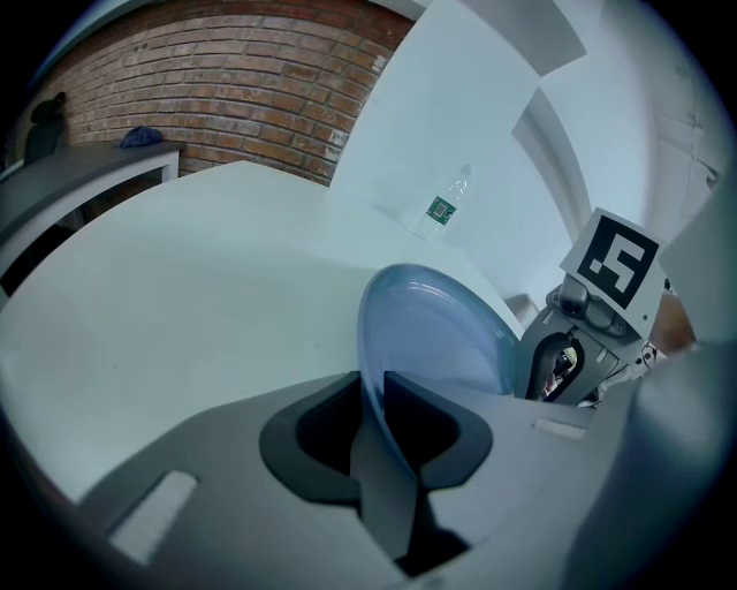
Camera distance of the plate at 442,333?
17.2 centimeters.

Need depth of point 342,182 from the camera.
43.0 centimeters.

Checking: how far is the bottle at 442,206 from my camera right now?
40.1 centimeters.

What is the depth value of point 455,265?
43.6 centimeters.

